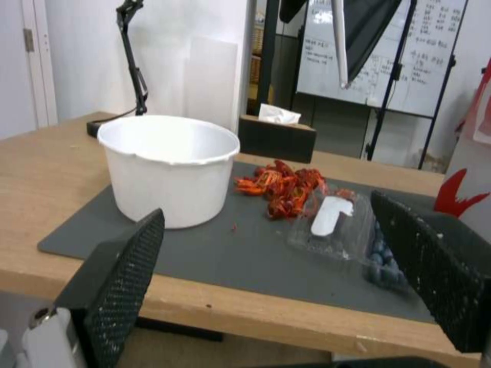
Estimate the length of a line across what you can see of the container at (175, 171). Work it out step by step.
Actual span: about 18.1 cm
Opposite edges: (106, 157), (228, 183)
Span in the image = sqrt((228 - 106)^2 + (183 - 157)^2) = 125 px
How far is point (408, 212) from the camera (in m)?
0.093
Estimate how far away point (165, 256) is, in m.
0.327
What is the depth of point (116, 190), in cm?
37.0
